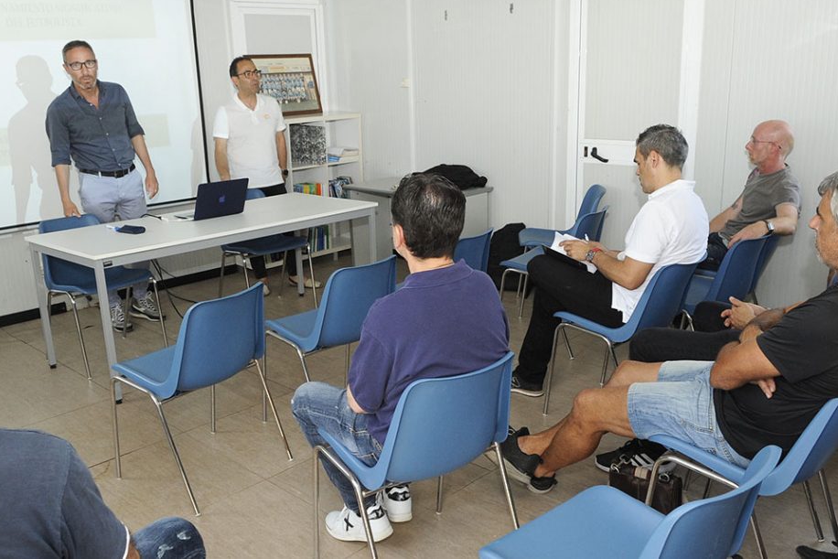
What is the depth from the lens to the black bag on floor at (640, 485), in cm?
268.8
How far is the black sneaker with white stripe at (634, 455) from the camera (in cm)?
294.7
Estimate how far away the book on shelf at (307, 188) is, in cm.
642.6
